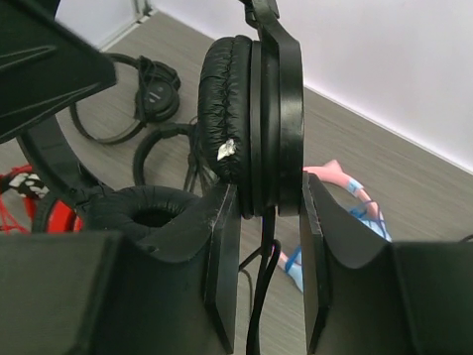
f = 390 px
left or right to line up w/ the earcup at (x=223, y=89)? Left
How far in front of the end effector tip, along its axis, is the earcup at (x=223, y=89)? Approximately 1.3 cm
